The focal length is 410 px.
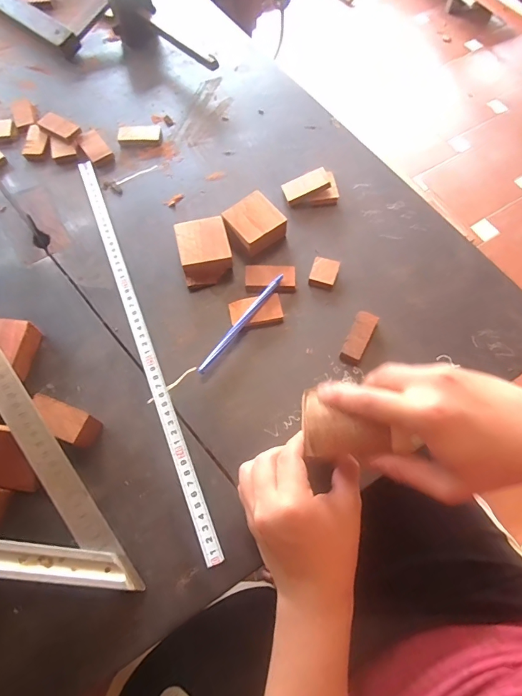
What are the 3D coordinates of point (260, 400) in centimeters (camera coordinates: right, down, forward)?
(0.0, 5.1, 40.3)

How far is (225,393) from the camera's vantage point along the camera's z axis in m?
0.407

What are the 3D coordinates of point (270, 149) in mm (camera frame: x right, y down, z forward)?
(13, -263, 542)

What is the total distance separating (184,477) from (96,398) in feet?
0.385

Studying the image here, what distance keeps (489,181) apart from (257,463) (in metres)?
1.800

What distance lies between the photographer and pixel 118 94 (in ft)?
1.936

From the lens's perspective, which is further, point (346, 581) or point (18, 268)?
point (18, 268)

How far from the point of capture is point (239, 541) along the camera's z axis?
0.353 metres

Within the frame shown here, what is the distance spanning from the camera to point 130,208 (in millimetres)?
498

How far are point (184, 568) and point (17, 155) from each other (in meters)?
0.538

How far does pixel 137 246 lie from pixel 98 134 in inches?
7.62

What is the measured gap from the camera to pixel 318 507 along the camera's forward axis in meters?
0.301

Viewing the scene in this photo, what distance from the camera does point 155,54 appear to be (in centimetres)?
63.1

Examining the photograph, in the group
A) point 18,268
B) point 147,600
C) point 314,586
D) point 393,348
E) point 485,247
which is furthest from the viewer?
point 485,247

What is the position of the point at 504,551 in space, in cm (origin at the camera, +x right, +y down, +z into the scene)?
(26.4, 22.2, 44.6)

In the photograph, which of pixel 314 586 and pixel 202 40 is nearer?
pixel 314 586

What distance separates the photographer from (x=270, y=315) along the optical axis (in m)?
0.431

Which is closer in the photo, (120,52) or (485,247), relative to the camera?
(120,52)

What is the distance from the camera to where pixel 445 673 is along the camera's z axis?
1.159ft

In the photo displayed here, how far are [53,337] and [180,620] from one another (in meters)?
0.296

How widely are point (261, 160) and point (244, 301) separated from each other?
0.218 metres

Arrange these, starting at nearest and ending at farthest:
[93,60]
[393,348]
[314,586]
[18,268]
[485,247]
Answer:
[314,586] < [393,348] < [18,268] < [93,60] < [485,247]

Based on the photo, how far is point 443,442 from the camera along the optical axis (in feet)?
0.878
